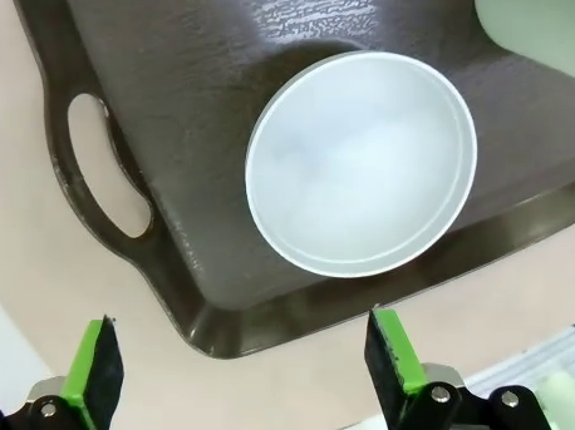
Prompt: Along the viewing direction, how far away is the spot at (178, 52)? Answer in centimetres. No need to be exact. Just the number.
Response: 22

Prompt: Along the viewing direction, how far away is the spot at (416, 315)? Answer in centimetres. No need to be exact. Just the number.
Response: 34

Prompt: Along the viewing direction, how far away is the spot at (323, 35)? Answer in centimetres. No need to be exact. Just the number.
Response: 23

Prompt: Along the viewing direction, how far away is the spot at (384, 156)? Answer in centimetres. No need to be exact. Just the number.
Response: 25

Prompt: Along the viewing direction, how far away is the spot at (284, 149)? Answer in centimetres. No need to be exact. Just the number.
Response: 24

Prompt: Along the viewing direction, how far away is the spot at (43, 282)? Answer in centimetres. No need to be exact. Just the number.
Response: 27

